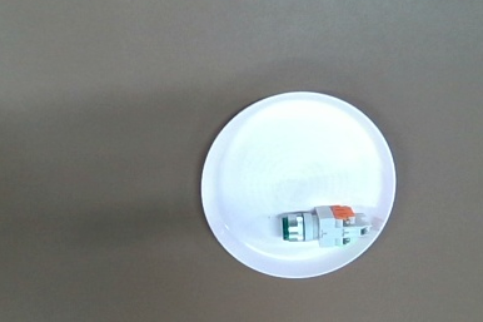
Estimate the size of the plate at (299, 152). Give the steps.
Physical size ~ 18.4 cm
Edges: (202, 184), (394, 184)
Size in pixels = 394 - 202 = 192 px
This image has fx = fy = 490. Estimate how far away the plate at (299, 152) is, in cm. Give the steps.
Depth = focal length * physical size / size in pixels = 490 * 18.4 / 192 = 47.0 cm
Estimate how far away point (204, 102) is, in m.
0.456
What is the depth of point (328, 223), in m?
0.452
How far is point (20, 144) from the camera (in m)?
0.481
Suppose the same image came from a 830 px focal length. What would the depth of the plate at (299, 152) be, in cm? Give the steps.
Depth = focal length * physical size / size in pixels = 830 * 18.4 / 192 = 79.5 cm
